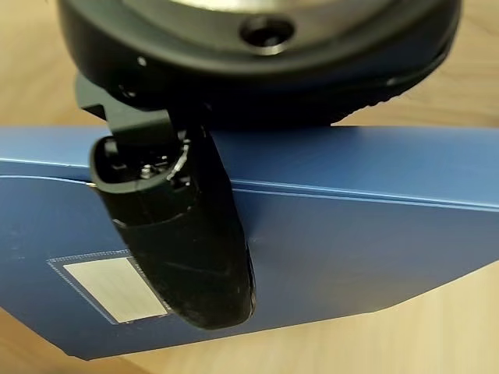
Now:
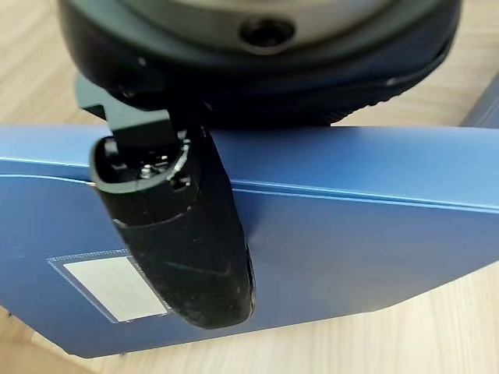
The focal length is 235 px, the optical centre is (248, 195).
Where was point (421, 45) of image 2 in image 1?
on the gripper
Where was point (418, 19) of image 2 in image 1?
on the gripper
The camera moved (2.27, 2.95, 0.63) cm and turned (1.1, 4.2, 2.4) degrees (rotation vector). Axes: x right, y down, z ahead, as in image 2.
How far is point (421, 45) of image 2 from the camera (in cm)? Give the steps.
In image 1: it moves with the camera, so can't triangulate
Depth by eye ≈ 5.0 cm
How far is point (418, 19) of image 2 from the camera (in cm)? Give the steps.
In image 1: it moves with the camera, so can't triangulate
Depth by eye ≈ 4.4 cm
